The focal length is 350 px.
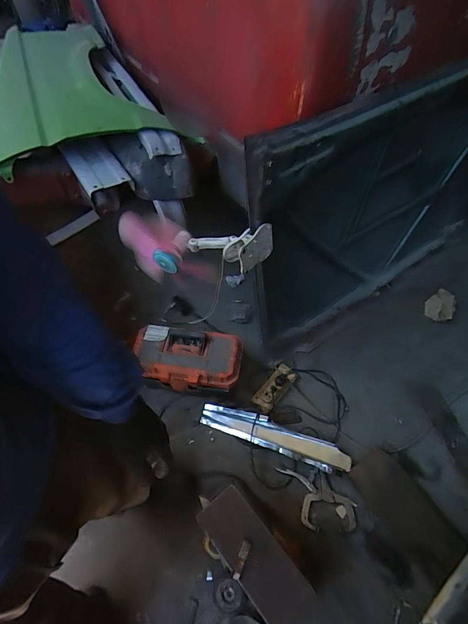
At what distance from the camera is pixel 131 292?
5.129ft

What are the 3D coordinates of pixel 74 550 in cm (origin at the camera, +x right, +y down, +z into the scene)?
(-48.1, 71.8, 106.2)

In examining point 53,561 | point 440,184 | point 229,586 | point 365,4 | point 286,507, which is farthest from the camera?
point 440,184

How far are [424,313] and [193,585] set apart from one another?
1340 millimetres

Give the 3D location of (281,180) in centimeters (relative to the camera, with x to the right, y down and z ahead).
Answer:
(12.3, -34.1, 91.2)

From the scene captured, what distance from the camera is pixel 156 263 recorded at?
0.96 m

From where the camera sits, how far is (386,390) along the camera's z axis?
1.34 m

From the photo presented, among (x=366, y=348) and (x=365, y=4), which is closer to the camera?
(x=365, y=4)

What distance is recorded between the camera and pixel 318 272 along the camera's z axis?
4.134ft

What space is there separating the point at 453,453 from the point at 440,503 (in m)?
0.17

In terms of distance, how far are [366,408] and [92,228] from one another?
128.2cm

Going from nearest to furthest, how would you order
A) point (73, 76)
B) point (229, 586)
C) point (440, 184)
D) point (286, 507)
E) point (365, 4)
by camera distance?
point (365, 4)
point (229, 586)
point (286, 507)
point (73, 76)
point (440, 184)

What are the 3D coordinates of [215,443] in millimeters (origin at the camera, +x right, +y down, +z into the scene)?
(-66, 463, 1239)

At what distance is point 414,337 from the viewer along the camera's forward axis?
4.884 ft

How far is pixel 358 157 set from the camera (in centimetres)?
104.0

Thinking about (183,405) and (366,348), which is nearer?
(183,405)

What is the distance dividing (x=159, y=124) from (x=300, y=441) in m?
1.11

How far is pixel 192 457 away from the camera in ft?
4.03

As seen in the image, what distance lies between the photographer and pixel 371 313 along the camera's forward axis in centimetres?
155.2

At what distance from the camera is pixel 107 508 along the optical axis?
2.209ft

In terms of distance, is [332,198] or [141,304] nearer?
[332,198]

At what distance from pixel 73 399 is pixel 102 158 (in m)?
0.93

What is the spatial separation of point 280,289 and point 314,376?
1.271 feet
